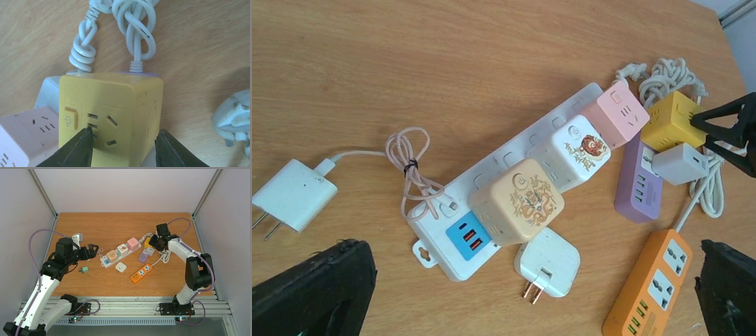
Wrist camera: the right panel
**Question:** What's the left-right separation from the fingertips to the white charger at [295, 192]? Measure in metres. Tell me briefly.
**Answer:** For the white charger at [295, 192]: 0.184 m to the left.

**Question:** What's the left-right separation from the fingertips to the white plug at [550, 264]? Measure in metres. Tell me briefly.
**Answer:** For the white plug at [550, 264]: 0.015 m to the right.

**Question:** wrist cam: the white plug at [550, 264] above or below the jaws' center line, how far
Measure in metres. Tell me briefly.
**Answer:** Approximately 0.201 m down.

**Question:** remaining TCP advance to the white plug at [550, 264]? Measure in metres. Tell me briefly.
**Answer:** About 0.193 m along the axis.

